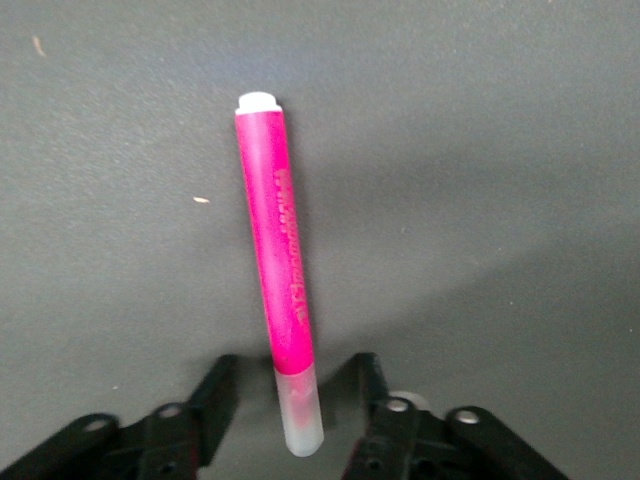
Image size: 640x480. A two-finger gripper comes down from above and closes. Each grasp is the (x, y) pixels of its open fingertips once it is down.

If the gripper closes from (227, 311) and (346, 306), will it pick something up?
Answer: Yes

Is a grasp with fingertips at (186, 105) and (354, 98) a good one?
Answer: No

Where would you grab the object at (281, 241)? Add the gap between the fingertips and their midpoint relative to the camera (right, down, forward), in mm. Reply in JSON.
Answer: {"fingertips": [[233, 291], [334, 280]], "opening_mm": 38, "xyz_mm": [-15, 16, 147]}

